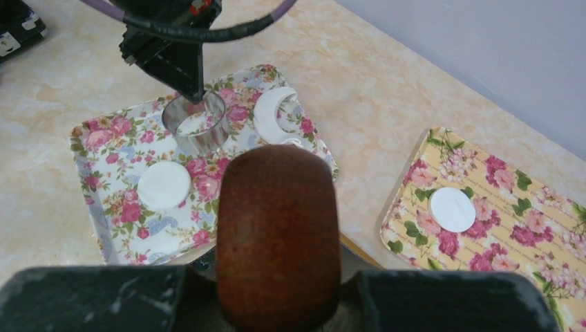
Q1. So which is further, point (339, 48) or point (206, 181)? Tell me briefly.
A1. Farther: point (339, 48)

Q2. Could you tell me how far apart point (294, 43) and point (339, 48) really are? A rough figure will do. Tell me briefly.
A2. ~77 millimetres

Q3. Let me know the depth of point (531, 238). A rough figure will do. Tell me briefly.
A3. 402 millimetres.

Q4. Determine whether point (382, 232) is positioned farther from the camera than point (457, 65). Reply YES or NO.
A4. NO.

